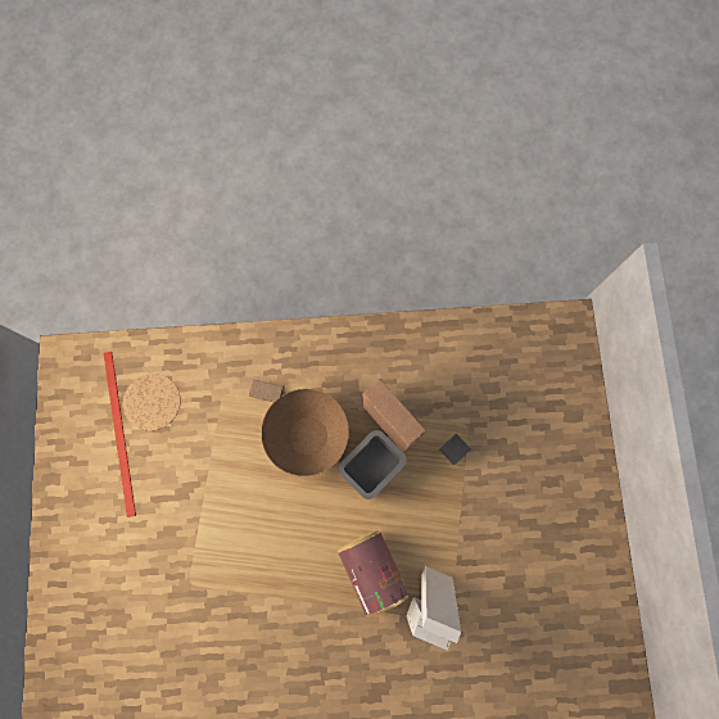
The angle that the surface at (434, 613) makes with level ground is 77°.
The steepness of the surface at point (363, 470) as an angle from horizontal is 0°.
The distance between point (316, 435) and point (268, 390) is 111 mm.
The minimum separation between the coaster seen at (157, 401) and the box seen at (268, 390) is 119 mm.
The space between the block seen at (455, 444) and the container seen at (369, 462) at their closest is 60 mm.
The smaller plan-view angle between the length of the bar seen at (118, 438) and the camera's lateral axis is 77°.
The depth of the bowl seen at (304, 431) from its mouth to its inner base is 67 mm.
